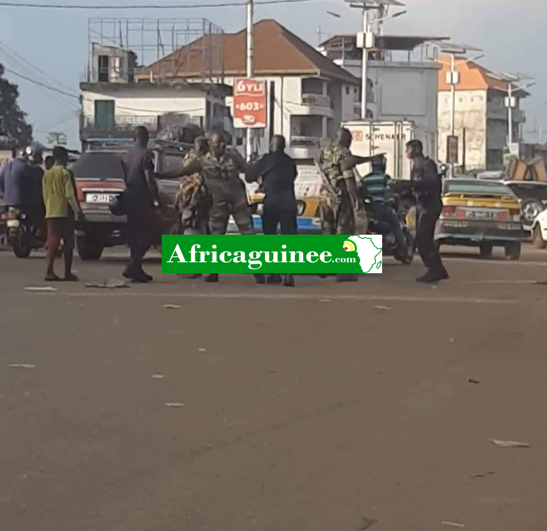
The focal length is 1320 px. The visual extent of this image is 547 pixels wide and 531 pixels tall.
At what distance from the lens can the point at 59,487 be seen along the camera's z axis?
20.2 feet

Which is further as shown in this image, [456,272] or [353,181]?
[456,272]

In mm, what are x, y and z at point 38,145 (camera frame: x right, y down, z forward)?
(-3853, -1977, 21688)

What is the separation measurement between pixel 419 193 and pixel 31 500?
1112cm

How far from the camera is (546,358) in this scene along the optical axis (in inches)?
409

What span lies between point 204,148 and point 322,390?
7758 mm

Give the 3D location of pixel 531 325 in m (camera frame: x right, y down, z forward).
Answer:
(2.43, 0.57, 12.41)

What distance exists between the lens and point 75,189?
53.3 ft

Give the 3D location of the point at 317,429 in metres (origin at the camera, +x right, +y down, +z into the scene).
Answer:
(0.25, 0.93, 7.49)

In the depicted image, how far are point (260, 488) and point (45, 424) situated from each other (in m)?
1.80

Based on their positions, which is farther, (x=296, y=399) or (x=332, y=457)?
(x=296, y=399)

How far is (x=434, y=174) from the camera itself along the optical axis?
16.4 meters

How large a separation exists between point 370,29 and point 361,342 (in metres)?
59.4

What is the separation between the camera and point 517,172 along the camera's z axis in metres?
43.4

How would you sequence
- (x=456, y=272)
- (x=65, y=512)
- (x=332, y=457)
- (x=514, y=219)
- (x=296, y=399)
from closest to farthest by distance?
(x=65, y=512) → (x=332, y=457) → (x=296, y=399) → (x=456, y=272) → (x=514, y=219)

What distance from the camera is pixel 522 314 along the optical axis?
13.4 meters

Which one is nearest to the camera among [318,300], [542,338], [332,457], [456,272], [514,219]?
[332,457]

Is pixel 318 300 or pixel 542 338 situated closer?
pixel 542 338

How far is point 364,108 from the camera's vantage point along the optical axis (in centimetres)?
6506

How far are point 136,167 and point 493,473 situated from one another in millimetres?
9512

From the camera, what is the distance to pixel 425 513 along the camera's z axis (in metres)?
5.80

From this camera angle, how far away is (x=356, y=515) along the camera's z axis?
18.9 feet

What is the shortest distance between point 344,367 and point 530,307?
194 inches
